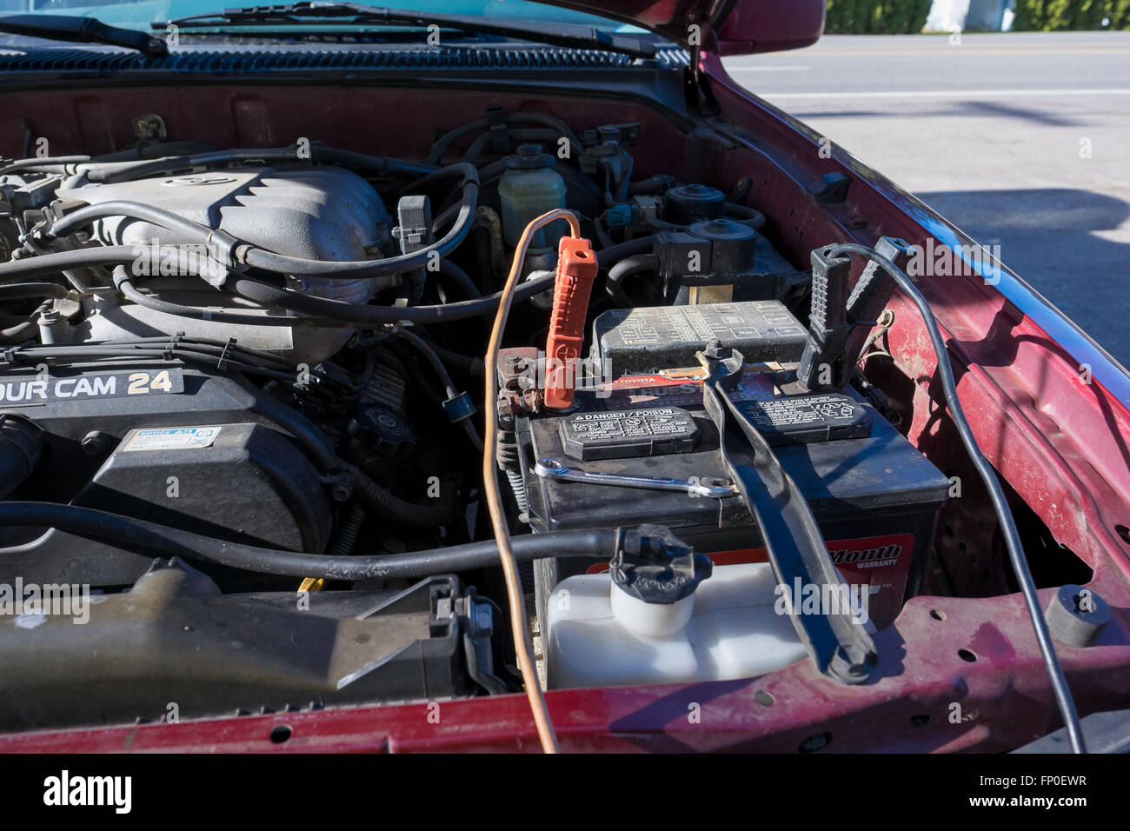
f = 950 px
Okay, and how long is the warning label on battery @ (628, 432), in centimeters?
8.2 centimeters
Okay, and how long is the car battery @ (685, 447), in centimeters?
25.6 centimeters
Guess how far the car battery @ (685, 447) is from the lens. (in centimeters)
57.1 centimeters
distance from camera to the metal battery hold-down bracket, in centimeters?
51.0 centimeters
